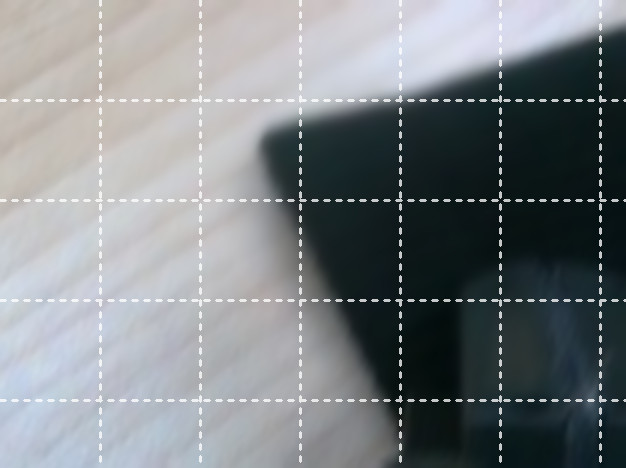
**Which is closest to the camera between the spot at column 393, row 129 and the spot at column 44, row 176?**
the spot at column 393, row 129

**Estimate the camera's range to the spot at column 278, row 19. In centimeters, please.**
14.1 centimetres

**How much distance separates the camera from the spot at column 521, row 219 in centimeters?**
10.4 centimetres

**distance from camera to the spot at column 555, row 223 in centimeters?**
10.4 centimetres

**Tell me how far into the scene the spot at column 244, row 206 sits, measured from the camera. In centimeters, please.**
12.6 centimetres

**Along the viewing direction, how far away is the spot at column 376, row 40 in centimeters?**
13.8 centimetres

